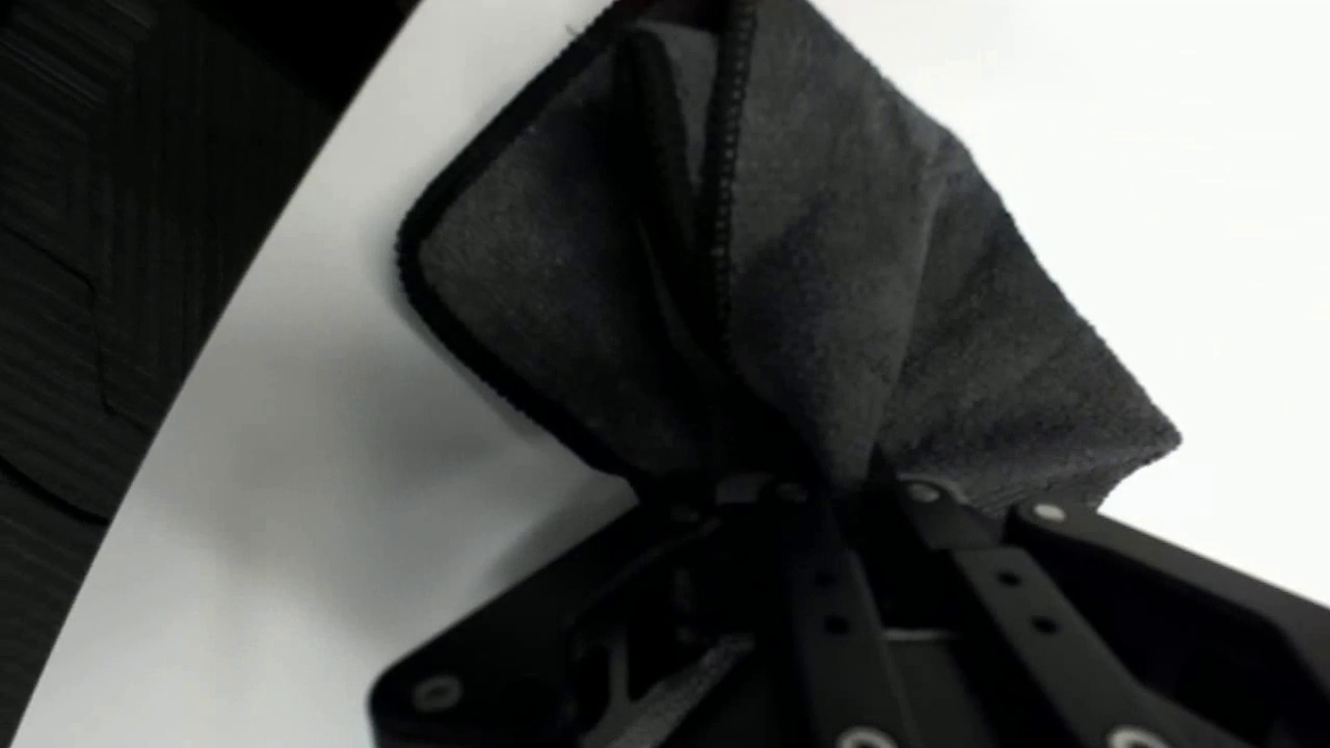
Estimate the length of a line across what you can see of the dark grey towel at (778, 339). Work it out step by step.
Physical size ~ 9.8 cm
Edge pixels: (642, 478), (965, 151)
Size in pixels = sqrt((965 - 642)**2 + (478 - 151)**2) = 460 px
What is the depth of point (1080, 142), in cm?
18.8
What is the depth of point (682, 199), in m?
0.146
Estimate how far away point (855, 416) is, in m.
0.138
